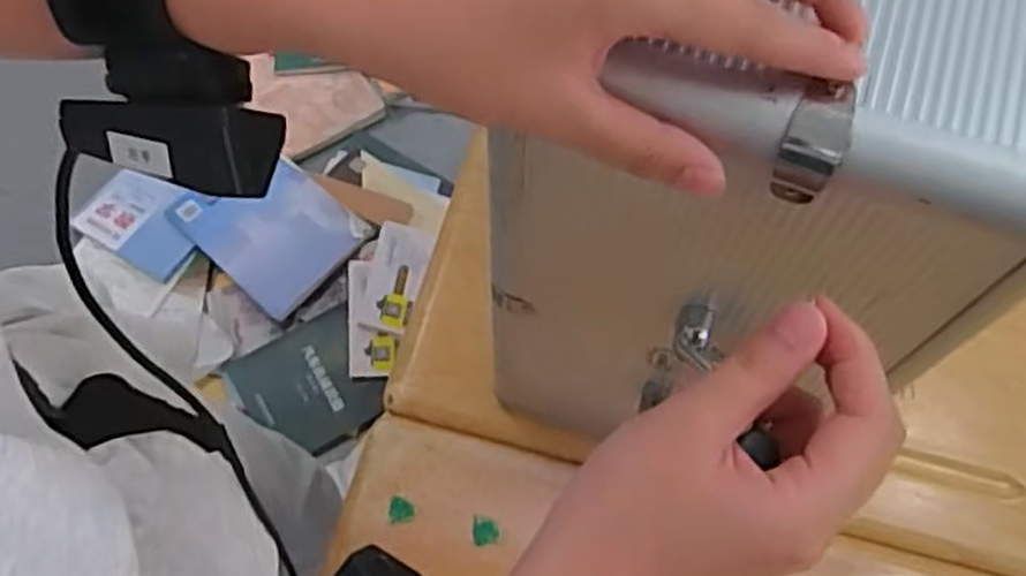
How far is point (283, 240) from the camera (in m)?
1.419
